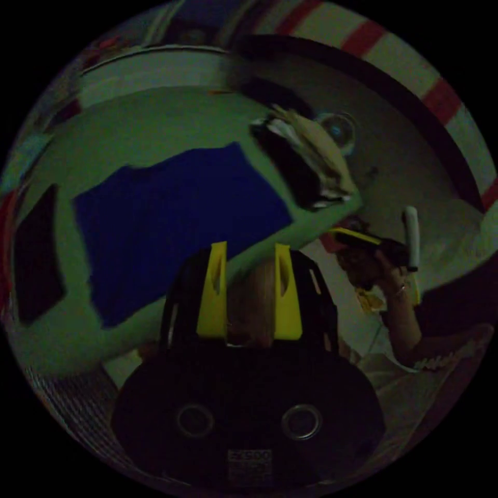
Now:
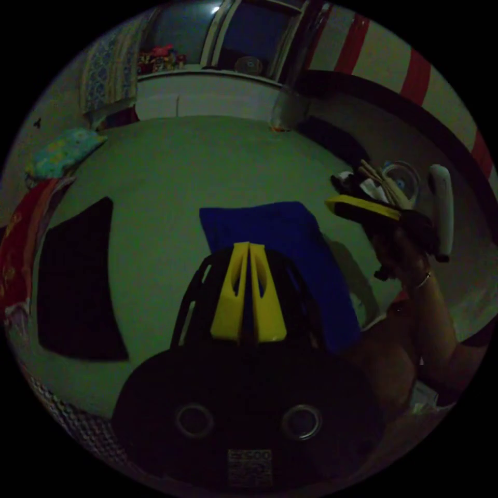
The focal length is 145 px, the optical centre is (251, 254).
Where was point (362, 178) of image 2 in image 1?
[270, 119]
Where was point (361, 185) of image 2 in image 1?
[269, 126]
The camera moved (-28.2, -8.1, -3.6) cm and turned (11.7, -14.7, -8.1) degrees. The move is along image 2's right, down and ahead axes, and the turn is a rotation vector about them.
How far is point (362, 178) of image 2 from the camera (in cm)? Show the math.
In image 1: (270, 119)
Lens distortion: too large to triangulate
Estimated depth: about 56.9 cm
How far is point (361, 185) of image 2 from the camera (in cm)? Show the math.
In image 1: (269, 126)
Lens distortion: too large to triangulate
Estimated depth: about 57.3 cm
